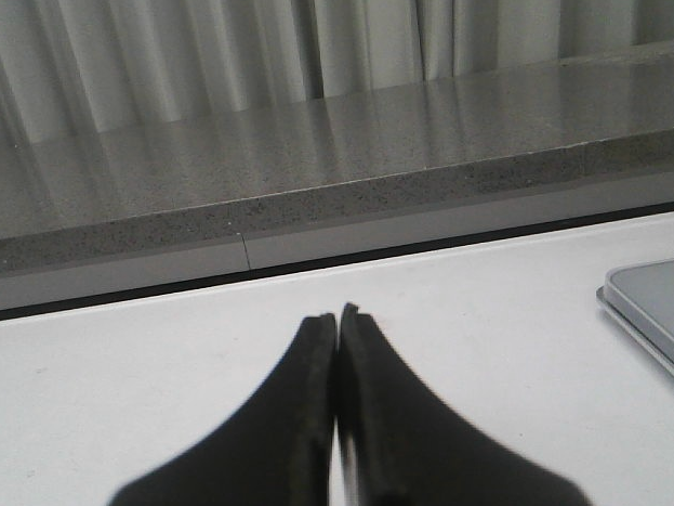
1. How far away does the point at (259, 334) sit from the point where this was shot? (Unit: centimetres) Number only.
49.1
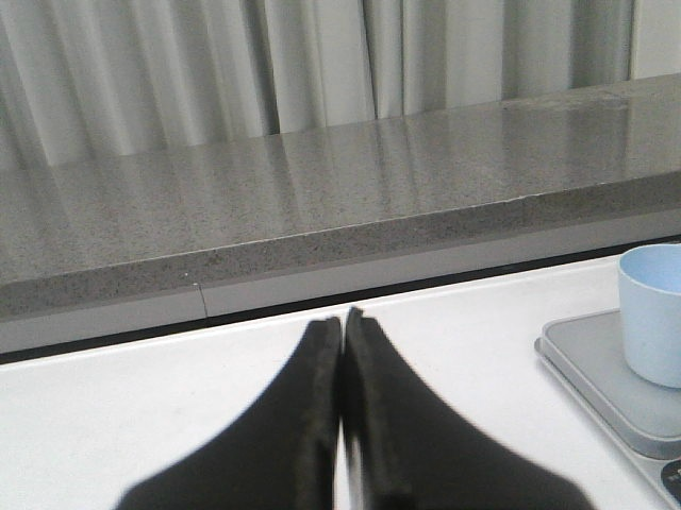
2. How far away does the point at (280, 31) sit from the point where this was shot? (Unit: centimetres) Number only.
107.6
